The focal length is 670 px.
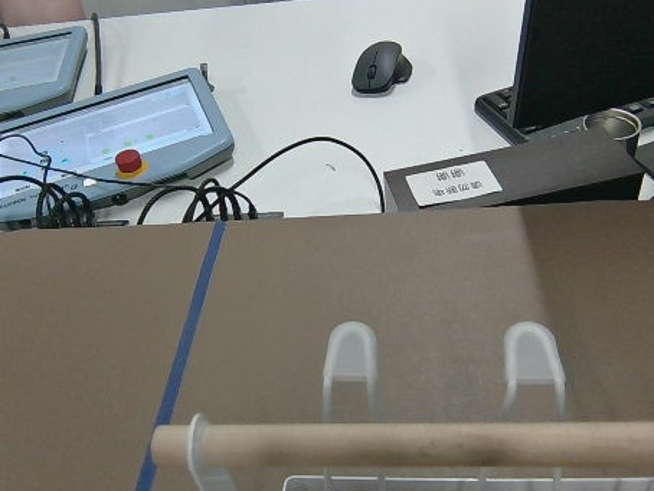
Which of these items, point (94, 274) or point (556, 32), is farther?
point (94, 274)

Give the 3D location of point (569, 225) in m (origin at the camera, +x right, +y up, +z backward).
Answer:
(0.189, 0.016, -0.520)

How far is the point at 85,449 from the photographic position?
1.396 feet

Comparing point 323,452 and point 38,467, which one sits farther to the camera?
point 38,467

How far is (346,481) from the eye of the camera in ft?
1.243

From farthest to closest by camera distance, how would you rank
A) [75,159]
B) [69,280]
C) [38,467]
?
[75,159] → [69,280] → [38,467]

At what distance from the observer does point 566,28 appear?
0.501m

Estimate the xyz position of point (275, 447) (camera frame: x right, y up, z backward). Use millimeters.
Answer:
(-17, -66, -220)

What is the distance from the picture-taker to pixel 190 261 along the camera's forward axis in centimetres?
54.3

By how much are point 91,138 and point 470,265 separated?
1.794 feet

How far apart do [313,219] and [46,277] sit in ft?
0.738

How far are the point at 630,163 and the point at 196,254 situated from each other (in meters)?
0.405

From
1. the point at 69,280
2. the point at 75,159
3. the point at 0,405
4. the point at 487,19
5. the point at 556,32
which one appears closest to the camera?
the point at 0,405

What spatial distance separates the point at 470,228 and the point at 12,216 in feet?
1.676

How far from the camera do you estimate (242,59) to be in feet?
3.292

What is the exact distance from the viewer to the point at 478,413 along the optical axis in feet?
1.350

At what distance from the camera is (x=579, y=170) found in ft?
2.035

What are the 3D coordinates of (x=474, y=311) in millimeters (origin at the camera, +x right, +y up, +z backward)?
(104, -47, -470)

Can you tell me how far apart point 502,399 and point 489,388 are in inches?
0.44

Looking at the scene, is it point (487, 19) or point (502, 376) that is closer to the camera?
point (502, 376)

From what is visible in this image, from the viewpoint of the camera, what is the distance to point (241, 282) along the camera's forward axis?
0.517 m

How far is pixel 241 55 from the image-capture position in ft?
3.332

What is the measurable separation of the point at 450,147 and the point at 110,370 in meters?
0.479
